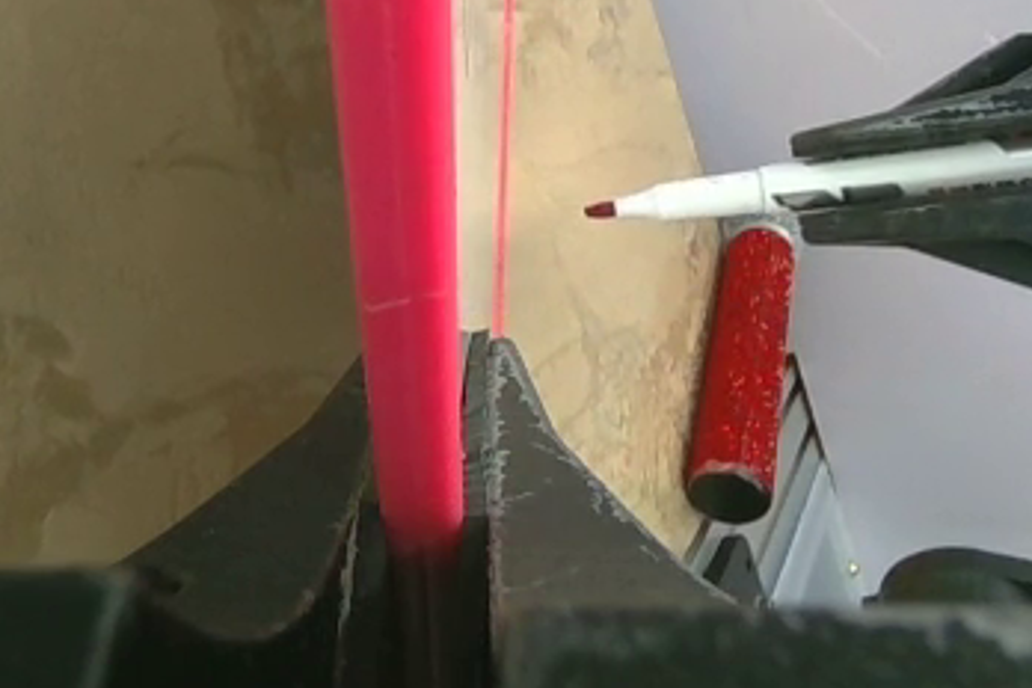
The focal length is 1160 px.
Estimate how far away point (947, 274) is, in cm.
67.9
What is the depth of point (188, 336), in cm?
27.5
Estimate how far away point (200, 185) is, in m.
0.291
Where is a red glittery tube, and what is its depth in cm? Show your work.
Location: (745, 360)
Edge pixels: (704, 369), (784, 377)
Apparent size = √((784 − 704)² + (377 − 369)²) = 80 px
Actual size ≈ 4.1 cm
Distance = focal length × actual size ÷ apparent size = 1160 × 4.1 ÷ 80 = 59.5 cm
